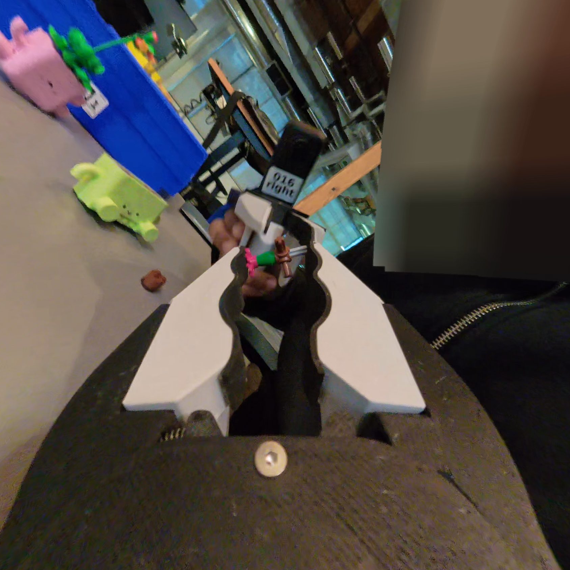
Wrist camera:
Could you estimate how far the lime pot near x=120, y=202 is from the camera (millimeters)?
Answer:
Looks like 226 mm.
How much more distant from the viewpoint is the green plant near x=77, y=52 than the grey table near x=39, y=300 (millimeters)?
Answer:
Roughly 107 mm.
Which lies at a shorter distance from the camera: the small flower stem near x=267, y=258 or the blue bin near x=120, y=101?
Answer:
The small flower stem is nearer the lens.
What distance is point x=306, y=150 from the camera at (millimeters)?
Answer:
It's about 273 mm away.
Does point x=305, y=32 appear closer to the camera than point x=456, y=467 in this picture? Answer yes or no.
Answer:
no
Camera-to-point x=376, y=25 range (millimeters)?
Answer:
That's 3081 mm.
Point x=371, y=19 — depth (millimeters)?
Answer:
That's 3005 mm.
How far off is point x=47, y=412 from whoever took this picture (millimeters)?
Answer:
106 mm from the camera.
